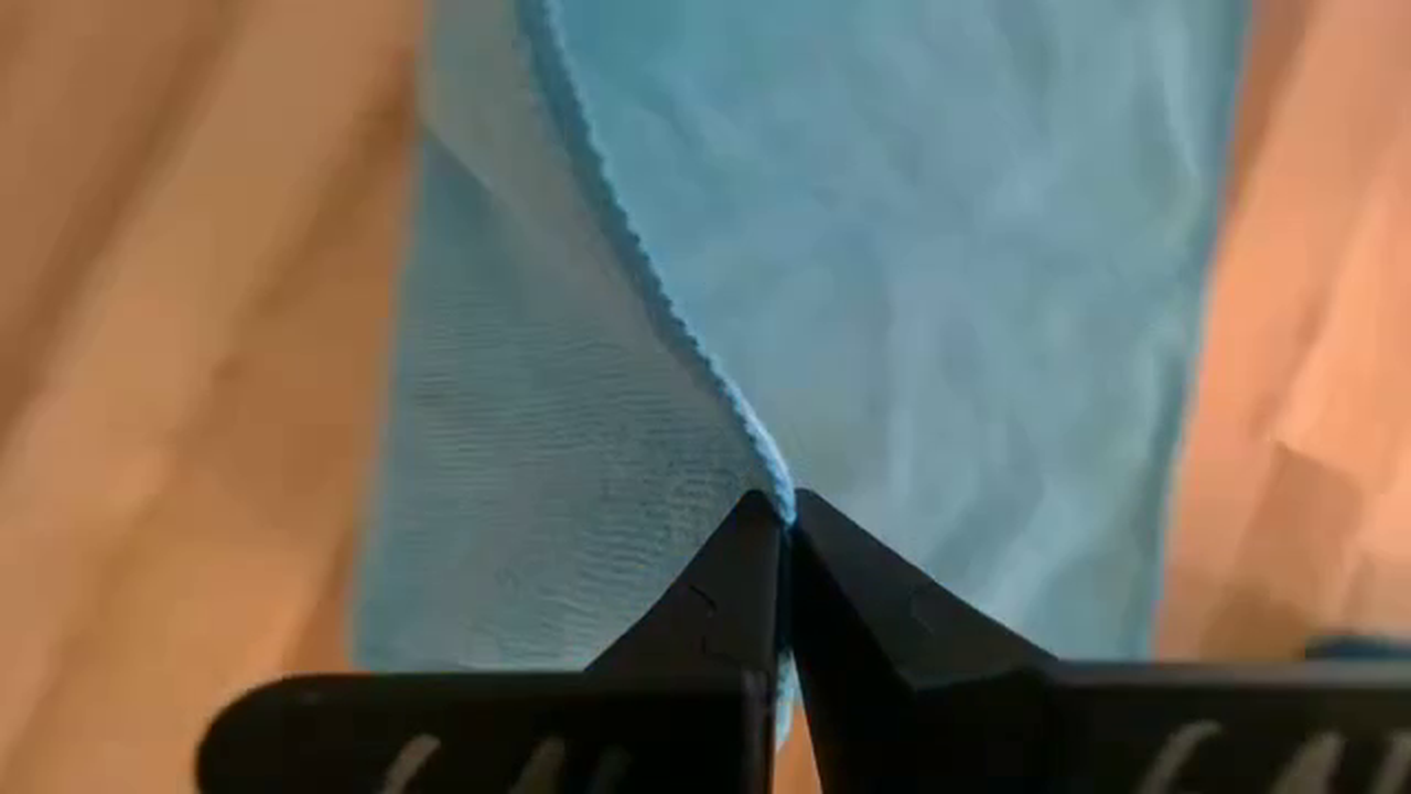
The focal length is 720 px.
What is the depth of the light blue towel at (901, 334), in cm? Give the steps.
Physical size ~ 25.9 cm
Opposite edges: (400, 334), (1198, 334)
Size in pixels = 1198 - 400 = 798 px
Distance = focal length * physical size / size in pixels = 720 * 25.9 / 798 = 23.4 cm
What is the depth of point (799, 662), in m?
0.091
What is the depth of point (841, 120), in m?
0.224
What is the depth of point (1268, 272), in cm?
24.7
